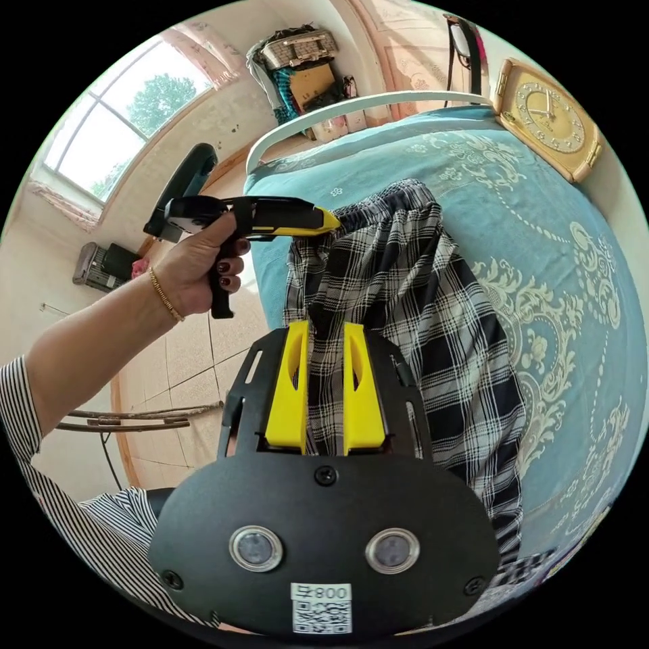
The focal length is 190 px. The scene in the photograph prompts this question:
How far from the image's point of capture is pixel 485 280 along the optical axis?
0.578 ft

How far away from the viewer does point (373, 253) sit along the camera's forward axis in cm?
19.7

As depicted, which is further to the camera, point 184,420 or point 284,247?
point 184,420

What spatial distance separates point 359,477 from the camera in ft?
0.143

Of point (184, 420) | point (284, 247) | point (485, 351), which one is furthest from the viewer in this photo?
point (184, 420)

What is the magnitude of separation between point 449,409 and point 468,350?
2.48 inches

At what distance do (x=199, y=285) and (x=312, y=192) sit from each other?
0.252m

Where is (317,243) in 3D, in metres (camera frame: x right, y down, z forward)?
(-0.010, -0.107, 0.216)

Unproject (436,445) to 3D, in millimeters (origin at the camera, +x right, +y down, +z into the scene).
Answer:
(114, 116, 153)

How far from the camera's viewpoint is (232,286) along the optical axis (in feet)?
0.574

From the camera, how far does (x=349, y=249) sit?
20.1cm

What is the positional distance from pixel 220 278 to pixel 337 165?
313mm

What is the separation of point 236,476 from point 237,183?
2.211 metres

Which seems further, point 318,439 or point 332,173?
point 332,173

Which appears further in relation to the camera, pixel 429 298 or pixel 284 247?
pixel 284 247

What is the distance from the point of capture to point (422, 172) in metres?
0.227

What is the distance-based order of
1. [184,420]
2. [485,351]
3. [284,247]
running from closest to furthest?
[485,351]
[284,247]
[184,420]

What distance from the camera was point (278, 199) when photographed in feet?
0.503

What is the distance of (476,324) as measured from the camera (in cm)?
15.7

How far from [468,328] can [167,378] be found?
63.68 inches

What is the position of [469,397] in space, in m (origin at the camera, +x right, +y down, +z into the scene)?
(0.147, 0.068, 0.152)

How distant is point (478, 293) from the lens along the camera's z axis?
0.522ft

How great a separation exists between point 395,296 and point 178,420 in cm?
118.3
